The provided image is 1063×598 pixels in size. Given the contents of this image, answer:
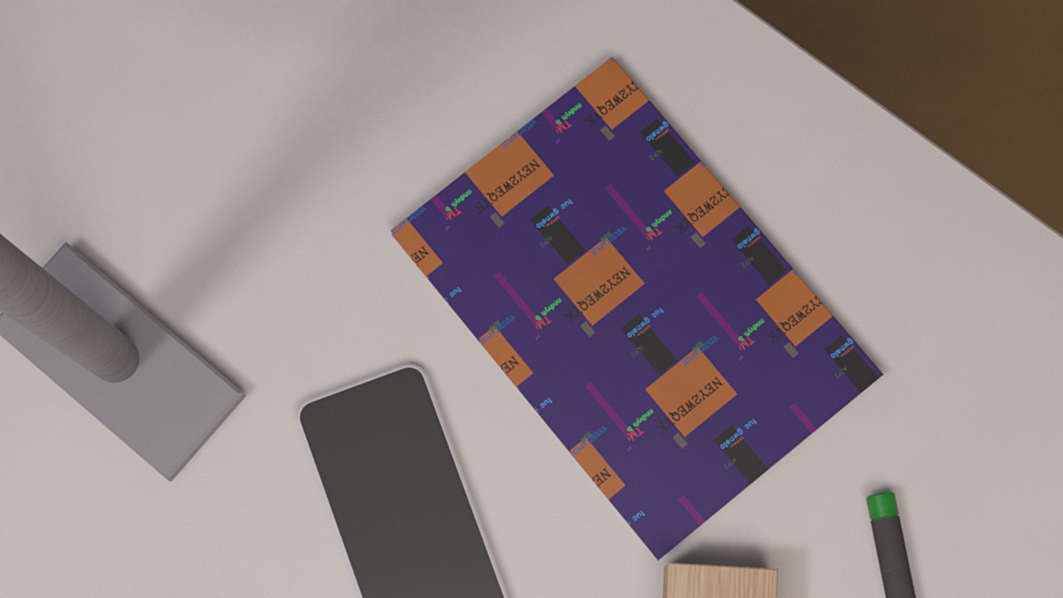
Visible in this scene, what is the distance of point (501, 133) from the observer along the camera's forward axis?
1.078 metres

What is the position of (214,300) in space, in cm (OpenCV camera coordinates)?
(-17.0, 0.1, 106.1)

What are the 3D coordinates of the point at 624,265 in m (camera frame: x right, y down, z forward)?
(0.050, -0.018, 1.053)

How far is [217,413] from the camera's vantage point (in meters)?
1.035

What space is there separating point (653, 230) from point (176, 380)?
0.867ft

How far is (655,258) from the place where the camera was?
1054mm

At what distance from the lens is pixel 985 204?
107.1cm

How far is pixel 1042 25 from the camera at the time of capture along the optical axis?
2045mm

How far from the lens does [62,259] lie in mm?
1050

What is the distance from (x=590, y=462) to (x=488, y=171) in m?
0.165

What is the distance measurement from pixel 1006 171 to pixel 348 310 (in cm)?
112.8

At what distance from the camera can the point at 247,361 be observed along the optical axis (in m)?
1.055

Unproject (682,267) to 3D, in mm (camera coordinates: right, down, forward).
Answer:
(81, -17, 1053)

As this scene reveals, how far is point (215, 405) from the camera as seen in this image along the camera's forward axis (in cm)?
103.6

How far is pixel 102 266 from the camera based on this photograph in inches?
41.91

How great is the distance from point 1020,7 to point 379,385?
3.982ft

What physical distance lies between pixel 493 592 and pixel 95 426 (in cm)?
22.9

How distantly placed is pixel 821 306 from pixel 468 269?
0.188 metres
